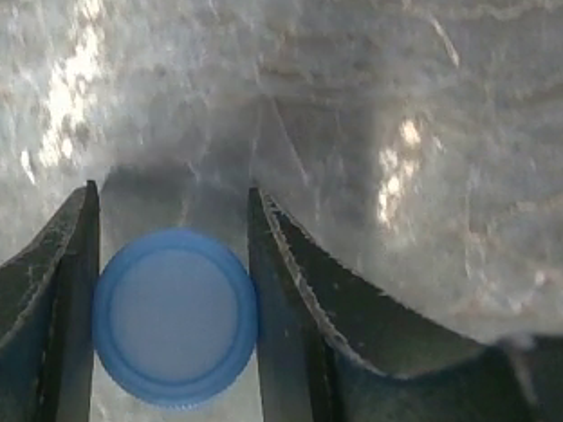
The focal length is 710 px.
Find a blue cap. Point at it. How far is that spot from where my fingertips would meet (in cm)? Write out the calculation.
Where the fingertips would meet: pixel (178, 208), depth ~ 14.9 cm
Blue cap: pixel (177, 323), depth ~ 13.2 cm
Ahead = object depth - fingertip depth = 13.2 - 14.9 = -1.7 cm
Right of the fingertips ~ 0.0 cm
Down from the fingertips ~ 1.9 cm
Straight-line distance = sqrt(ahead**2 + right**2 + down**2) = sqrt((-1.7)**2 + 0.0**2 + 1.9**2) = 2.5 cm
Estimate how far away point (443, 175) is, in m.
0.146
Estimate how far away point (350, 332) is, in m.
0.078
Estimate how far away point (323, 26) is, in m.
0.145
